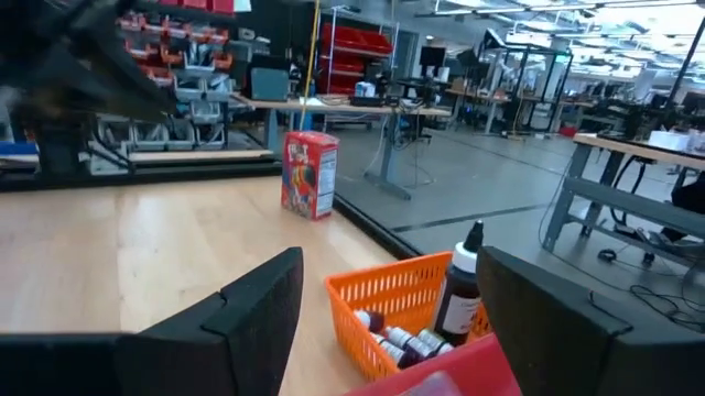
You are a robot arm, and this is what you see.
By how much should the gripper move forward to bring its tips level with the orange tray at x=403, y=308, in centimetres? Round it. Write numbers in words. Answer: Nineteen centimetres.
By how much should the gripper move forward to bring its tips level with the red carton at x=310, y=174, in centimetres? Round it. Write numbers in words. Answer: Thirty-nine centimetres.
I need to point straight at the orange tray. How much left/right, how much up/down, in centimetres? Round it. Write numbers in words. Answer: Four centimetres right and sixteen centimetres down.
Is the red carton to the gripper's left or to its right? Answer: Left.
